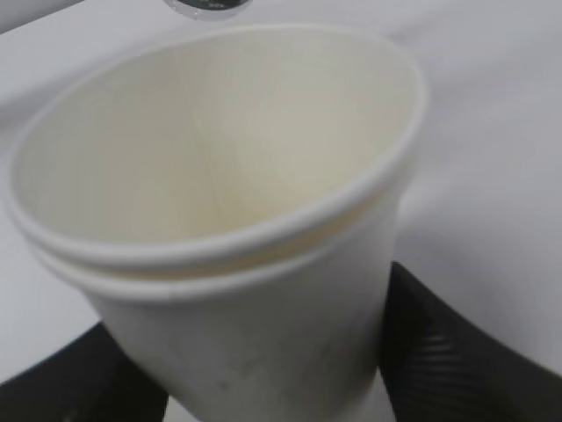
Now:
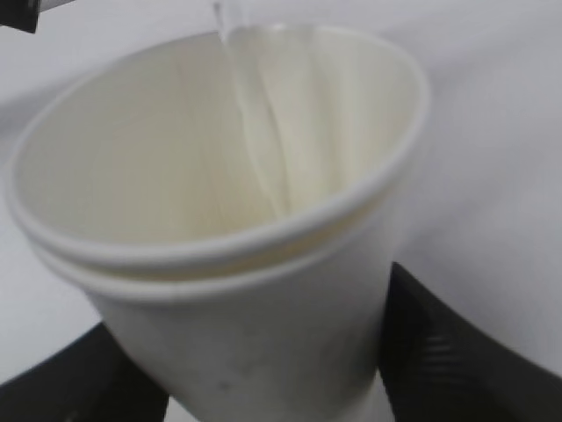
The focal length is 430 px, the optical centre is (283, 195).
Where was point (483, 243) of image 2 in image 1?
[462, 195]
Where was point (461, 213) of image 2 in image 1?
[441, 170]
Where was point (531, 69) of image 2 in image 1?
[505, 38]
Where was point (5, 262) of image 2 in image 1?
[7, 248]
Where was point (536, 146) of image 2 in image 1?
[511, 106]
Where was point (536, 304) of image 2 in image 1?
[513, 244]
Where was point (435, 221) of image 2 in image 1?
[417, 179]
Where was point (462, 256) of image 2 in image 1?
[443, 208]
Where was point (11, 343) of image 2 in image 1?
[17, 318]
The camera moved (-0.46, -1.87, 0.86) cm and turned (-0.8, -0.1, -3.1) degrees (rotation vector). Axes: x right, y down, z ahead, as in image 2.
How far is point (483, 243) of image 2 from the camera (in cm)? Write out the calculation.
Match in image 1: (462, 195)
Lens distortion: small
Corrected for the turn = (462, 195) rotated by (0.8, 0.1, 3.1) degrees = (463, 199)
Disparity in y = 199 - 243 = -44 px
Pixels from centre = 199 - 195 = 4 px
Depth = (focal length * move down - pixels from centre * move ahead) / disparity = (430 * (-1.87) - 4 * 0.86) / (-44) = (-804.1 - 3.44) / (-44) = -807.54 / (-44) = 18.4 cm
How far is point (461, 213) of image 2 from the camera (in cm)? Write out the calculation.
Match in image 1: (441, 170)
Lens distortion: small
Corrected for the turn = (441, 170) rotated by (0.8, 0.1, 3.1) degrees = (443, 173)
Disparity in y = 173 - 213 = -40 px
Pixels from centre = 173 - 195 = -22 px
Depth = (focal length * move down - pixels from centre * move ahead) / disparity = (430 * (-1.87) - (-22) * 0.86) / (-40) = (-804.1 - (-18.92)) / (-40) = -785.18 / (-40) = 19.6 cm
